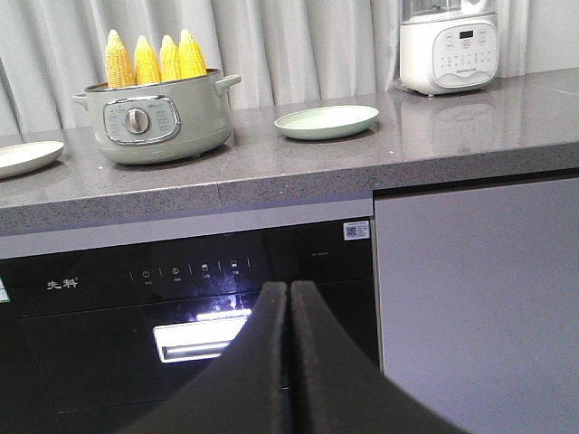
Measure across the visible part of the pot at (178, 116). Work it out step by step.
True size ≈ 23.4 cm
Endpoints: (93, 127), (230, 110)
Size in the image = sqrt((230 - 93)^2 + (127 - 110)^2) = 138 px
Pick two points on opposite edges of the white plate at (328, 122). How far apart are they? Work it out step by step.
True size ≈ 17.6 cm
Endpoints: (278, 128), (375, 117)
Size in the image = sqrt((375 - 278)^2 + (128 - 117)^2) = 98 px
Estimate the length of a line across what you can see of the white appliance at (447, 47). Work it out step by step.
True size ≈ 22.2 cm
Endpoints: (400, 47), (498, 47)
Size in the image = 498 - 400 = 98 px
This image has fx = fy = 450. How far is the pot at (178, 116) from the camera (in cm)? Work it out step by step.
Distance = focal length * true size / size in the image = 450 * 23.4 / 138 = 76.3 cm
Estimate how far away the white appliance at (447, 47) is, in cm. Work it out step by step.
Distance = focal length * true size / size in the image = 450 * 22.2 / 98 = 101.9 cm
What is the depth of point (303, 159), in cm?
71.4
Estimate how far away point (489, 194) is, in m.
0.671
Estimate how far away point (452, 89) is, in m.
1.043
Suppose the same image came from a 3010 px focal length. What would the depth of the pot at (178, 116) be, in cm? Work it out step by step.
Distance = focal length * true size / size in the image = 3010 * 23.4 / 138 = 510.4 cm
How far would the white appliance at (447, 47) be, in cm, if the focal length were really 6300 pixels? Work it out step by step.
Distance = focal length * true size / size in the image = 6300 * 22.2 / 98 = 1427.1 cm
